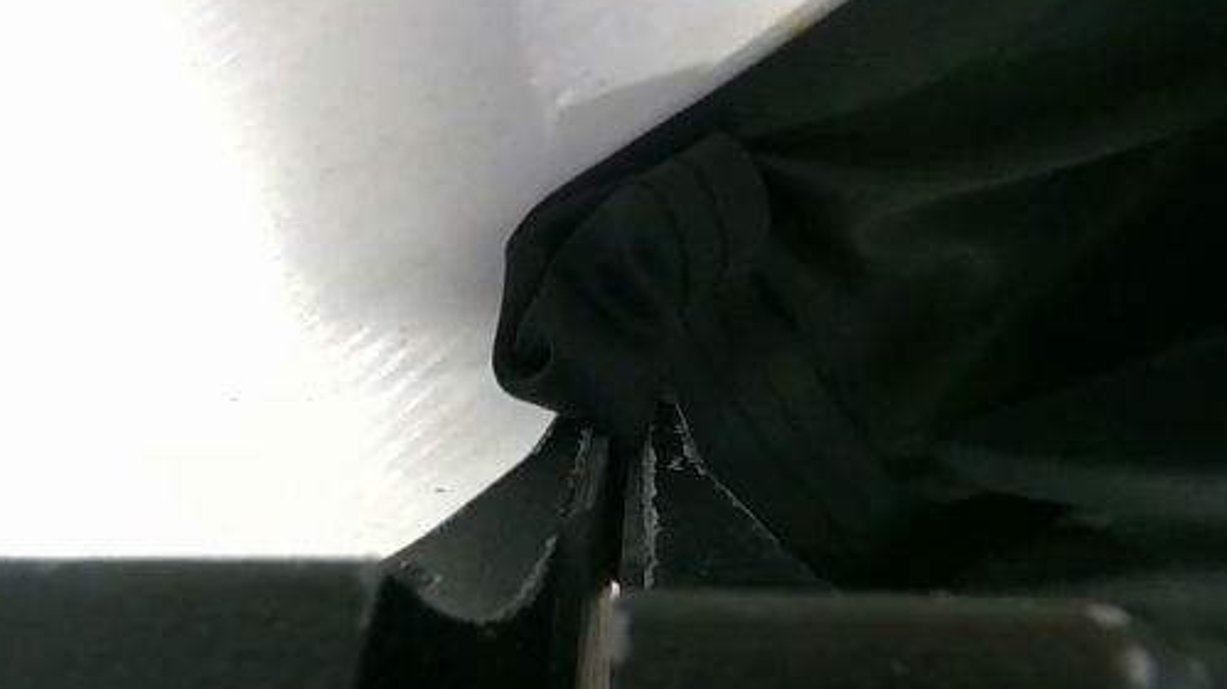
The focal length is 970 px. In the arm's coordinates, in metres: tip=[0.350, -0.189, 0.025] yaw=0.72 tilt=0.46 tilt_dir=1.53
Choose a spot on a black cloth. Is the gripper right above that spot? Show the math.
Black cloth: at (1043, 281)
Going straight down, the gripper lands at: (617, 373)
Gap right in the image: about 0.080 m
Gap up in the image: about 0.005 m
Image right, in the arm's axes = (cos(yaw), sin(yaw)) = (cos(0.72), sin(0.72)) = (0.752, 0.659)
Image up, in the arm's axes = (-sin(yaw), cos(yaw)) = (-0.659, 0.752)
Move = gap right * image right + gap up * image up = 0.080 * (0.752, 0.659) + 0.005 * (-0.659, 0.752) = (0.057, 0.056) m
New position = tip + move = (0.350, -0.189) + (0.057, 0.056) = (0.407, -0.133) m
Distance to move = sqrt(0.057^2 + 0.056^2) = 0.080 m
Lined up (within 0.02 m)? 0.080 >= 0.02, so no
